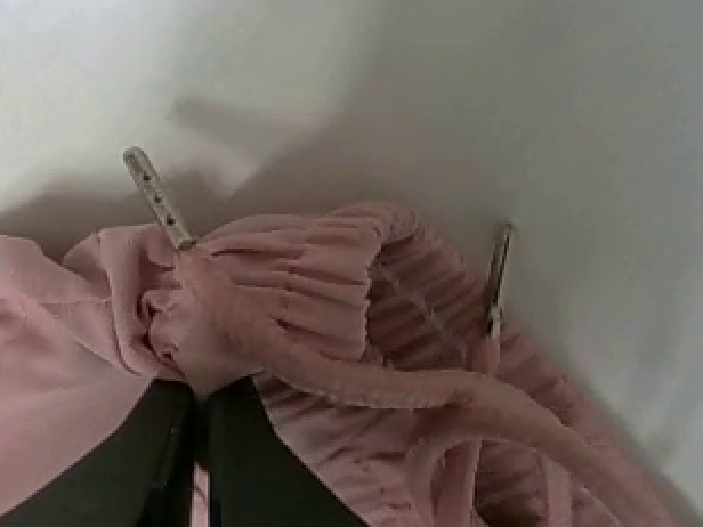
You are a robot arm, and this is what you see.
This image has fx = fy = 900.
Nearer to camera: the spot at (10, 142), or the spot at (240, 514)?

The spot at (240, 514)

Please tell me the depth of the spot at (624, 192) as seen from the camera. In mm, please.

138 millimeters

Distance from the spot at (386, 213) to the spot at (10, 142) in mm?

60 millimeters

